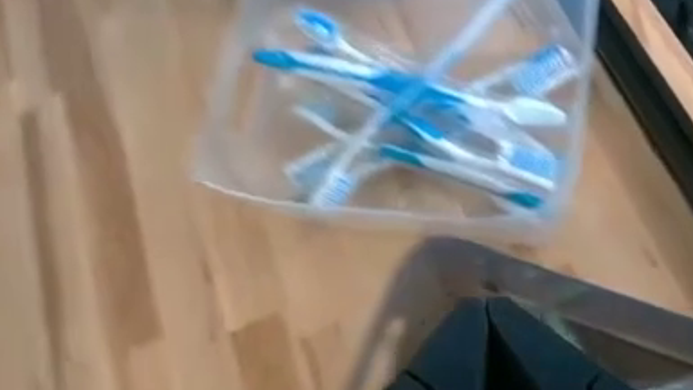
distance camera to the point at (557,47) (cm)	32.0
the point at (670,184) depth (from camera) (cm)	29.4
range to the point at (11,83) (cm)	53.2
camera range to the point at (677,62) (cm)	31.4
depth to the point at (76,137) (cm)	48.1
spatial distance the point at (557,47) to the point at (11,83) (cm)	44.5
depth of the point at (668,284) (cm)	27.9
